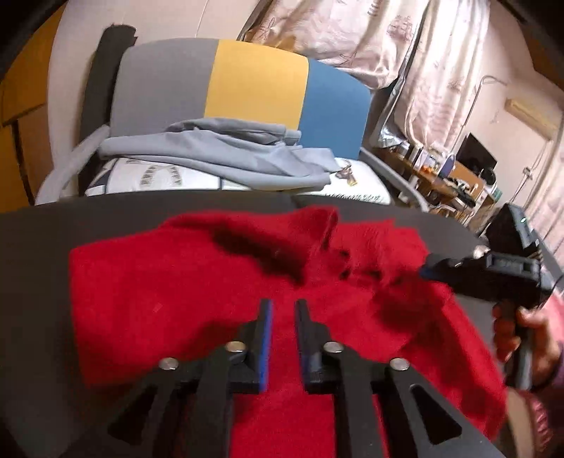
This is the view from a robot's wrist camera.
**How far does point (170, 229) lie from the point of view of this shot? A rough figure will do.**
It's 0.21 meters away.

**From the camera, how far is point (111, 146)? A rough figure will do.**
Roughly 0.47 meters.

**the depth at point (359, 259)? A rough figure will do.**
About 0.25 meters from the camera.

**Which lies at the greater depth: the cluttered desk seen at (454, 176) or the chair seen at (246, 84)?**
I think the cluttered desk.

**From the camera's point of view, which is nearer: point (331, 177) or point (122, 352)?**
I'd say point (122, 352).

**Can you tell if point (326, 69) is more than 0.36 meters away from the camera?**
Yes.

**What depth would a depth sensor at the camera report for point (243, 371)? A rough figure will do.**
Approximately 0.06 meters.

